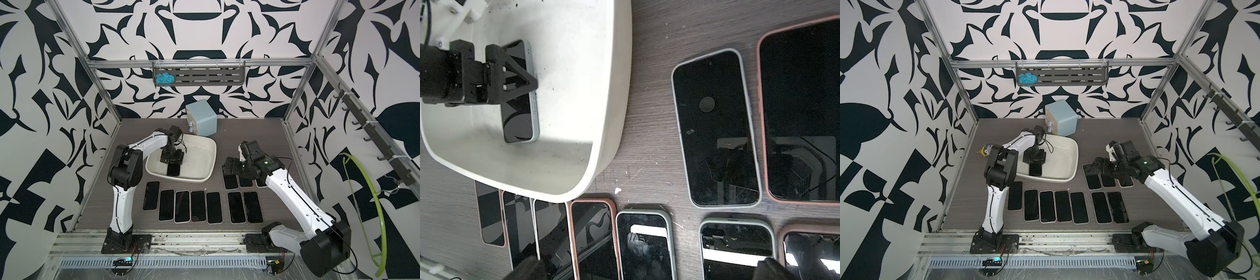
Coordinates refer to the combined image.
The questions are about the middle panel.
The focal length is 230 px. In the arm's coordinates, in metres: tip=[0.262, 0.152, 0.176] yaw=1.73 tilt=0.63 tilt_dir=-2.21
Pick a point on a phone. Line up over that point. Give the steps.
Phone: pixel (519, 124)
Where the gripper would land: (726, 186)
Gap right in the picture ≈ -0.317 m
Gap up in the picture ≈ 0.060 m
Picture right, in the arm's axes = (cos(yaw), sin(yaw)) = (cos(1.73), sin(1.73)) = (-0.159, 0.987)
Picture up, in the arm's axes = (-sin(yaw), cos(yaw)) = (-0.987, -0.159)
Move = gap right * picture right + gap up * picture up = -0.317 * (-0.159, 0.987) + 0.060 * (-0.987, -0.159) = (-0.009, -0.322) m
Target = tip + move = (0.262, 0.152) + (-0.009, -0.322) = (0.253, -0.170) m
Distance to move = sqrt((-0.009)^2 + (-0.322)^2) = 0.322 m
Lined up already (within 0.02 m)? 0.322 >= 0.02, so no
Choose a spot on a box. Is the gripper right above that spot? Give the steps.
Box: pixel (618, 40)
Where the gripper would land: (726, 186)
Gap right in the picture ≈ -0.088 m
Gap up in the picture ≈ 0.132 m
Picture right, in the arm's axes = (cos(yaw), sin(yaw)) = (cos(1.73), sin(1.73)) = (-0.159, 0.987)
Picture up, in the arm's axes = (-sin(yaw), cos(yaw)) = (-0.987, -0.159)
Move = gap right * picture right + gap up * picture up = -0.088 * (-0.159, 0.987) + 0.132 * (-0.987, -0.159) = (-0.116, -0.108) m
Target = tip + move = (0.262, 0.152) + (-0.116, -0.108) = (0.146, 0.044) m
Distance to move = sqrt((-0.116)^2 + (-0.108)^2) = 0.158 m
Lined up (within 0.02 m)? 0.158 >= 0.02, so no
